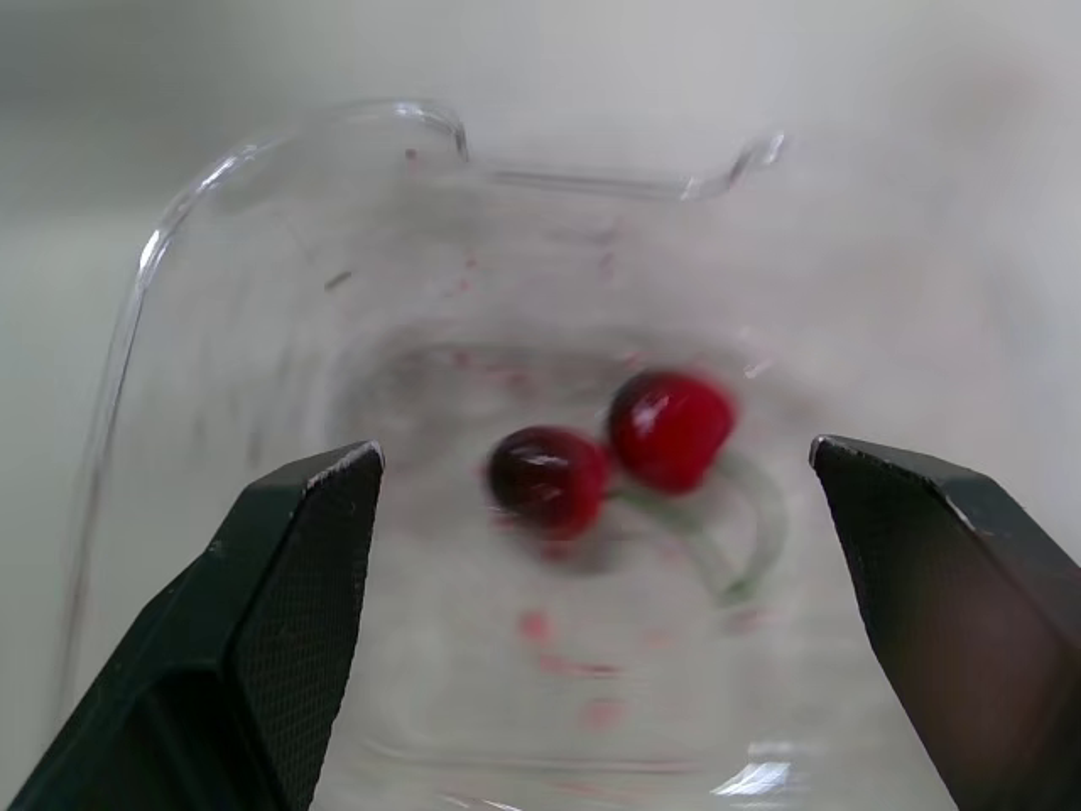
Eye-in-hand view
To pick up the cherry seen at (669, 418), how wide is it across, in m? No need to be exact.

roughly 0.03 m

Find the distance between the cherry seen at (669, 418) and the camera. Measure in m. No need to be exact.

roughly 0.17 m

